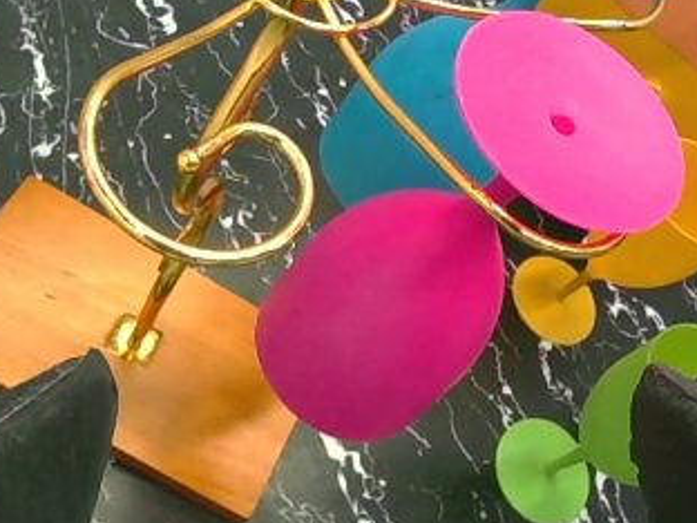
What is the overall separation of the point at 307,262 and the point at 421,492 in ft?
0.93

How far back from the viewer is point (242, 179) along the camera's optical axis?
0.61 meters

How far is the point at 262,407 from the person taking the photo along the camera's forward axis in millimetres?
515

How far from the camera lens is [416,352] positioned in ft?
0.97

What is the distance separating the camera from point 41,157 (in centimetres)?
55.7

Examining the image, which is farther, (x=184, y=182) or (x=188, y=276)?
(x=188, y=276)

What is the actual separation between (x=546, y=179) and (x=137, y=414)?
12.82 inches

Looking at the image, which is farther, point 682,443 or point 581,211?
point 581,211

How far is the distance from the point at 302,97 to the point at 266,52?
0.37 meters

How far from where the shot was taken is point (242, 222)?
593mm

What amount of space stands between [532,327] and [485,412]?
8.3cm

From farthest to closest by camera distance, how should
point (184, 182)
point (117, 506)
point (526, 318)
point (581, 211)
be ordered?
point (526, 318)
point (117, 506)
point (184, 182)
point (581, 211)

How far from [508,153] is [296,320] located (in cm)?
12.5

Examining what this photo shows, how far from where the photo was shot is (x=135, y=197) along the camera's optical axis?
0.57 meters

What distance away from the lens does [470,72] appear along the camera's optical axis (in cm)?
23.2

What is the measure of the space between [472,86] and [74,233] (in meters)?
0.35

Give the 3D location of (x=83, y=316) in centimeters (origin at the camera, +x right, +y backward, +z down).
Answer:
(-14.9, -49.9, 3.1)

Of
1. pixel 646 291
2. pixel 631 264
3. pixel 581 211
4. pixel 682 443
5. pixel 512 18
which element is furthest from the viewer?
pixel 646 291

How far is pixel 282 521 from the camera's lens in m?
0.51

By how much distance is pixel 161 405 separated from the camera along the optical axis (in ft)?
1.62

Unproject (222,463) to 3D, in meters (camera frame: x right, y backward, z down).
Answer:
(-0.070, -0.491, 0.113)

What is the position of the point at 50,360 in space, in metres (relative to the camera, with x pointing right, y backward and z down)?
(-0.162, -0.482, 0.054)

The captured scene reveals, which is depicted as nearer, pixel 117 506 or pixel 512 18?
pixel 512 18
